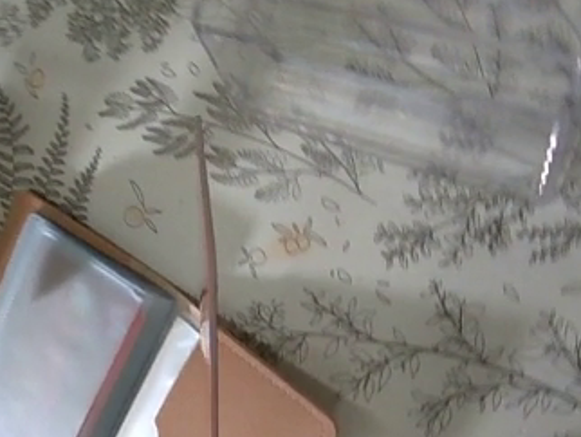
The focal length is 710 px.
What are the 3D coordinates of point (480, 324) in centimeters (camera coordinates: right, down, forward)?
(5.6, 3.2, 21.6)

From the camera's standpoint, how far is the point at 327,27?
23.6 centimetres

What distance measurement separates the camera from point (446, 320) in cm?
22.0

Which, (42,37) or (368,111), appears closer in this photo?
(368,111)

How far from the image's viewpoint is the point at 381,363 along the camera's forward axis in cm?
22.6

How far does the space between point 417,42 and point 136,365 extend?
5.57 inches

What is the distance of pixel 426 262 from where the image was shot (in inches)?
8.75

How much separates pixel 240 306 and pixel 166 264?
3.3 cm

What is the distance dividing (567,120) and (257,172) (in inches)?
3.77

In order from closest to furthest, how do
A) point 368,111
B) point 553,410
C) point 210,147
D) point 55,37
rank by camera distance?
1. point 553,410
2. point 368,111
3. point 210,147
4. point 55,37

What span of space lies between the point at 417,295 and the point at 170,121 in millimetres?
107

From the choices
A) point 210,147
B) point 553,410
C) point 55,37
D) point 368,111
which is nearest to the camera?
point 553,410

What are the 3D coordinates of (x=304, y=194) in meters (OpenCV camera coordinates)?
(0.004, -0.008, 0.237)

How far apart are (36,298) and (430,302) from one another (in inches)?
5.63

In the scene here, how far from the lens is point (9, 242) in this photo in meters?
0.28

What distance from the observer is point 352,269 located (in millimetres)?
230

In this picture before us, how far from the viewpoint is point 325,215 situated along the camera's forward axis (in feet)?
0.77

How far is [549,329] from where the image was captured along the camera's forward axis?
20.9cm

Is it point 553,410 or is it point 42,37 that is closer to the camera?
point 553,410

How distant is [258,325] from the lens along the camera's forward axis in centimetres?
24.1

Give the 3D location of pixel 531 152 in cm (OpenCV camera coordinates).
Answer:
(6.8, -1.8, 21.2)

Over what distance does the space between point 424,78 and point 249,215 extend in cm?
7.1
